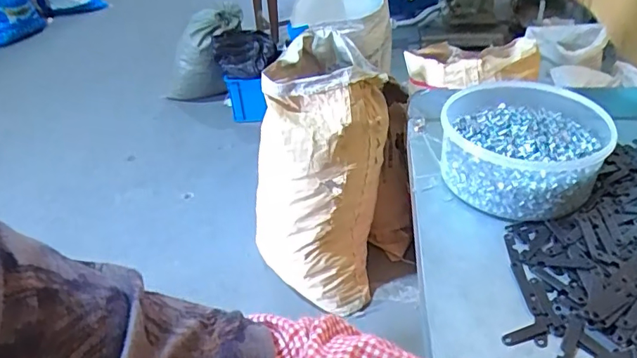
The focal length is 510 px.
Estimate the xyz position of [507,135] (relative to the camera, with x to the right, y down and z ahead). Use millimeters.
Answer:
(183, -42, 491)

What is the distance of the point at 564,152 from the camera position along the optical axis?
0.459 m

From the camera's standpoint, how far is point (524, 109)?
52.8 cm

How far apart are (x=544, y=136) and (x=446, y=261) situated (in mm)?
166

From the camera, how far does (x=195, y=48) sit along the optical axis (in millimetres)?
2178

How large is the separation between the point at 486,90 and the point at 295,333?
355mm

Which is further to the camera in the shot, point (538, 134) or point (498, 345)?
point (538, 134)

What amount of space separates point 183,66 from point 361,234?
138.0cm

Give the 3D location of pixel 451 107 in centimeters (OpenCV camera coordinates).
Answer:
(13.3, -7.2, 51.0)

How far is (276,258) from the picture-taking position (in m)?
1.491

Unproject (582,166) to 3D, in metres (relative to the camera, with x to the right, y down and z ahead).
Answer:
(0.226, -0.011, 0.434)

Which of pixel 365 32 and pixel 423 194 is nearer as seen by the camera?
pixel 423 194

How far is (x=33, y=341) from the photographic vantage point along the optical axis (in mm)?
194

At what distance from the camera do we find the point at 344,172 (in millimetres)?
1246

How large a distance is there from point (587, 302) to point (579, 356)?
46mm

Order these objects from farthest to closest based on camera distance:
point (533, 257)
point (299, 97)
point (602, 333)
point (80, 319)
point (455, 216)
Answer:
1. point (299, 97)
2. point (455, 216)
3. point (533, 257)
4. point (602, 333)
5. point (80, 319)

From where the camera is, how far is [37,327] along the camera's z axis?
197 mm

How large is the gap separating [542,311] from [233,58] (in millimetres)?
1992

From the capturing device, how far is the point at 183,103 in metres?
2.486

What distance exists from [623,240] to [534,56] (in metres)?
0.925

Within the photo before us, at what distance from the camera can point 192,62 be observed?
2273mm

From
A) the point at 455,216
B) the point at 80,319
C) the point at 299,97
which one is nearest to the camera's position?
the point at 80,319

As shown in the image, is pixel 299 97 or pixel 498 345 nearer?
pixel 498 345
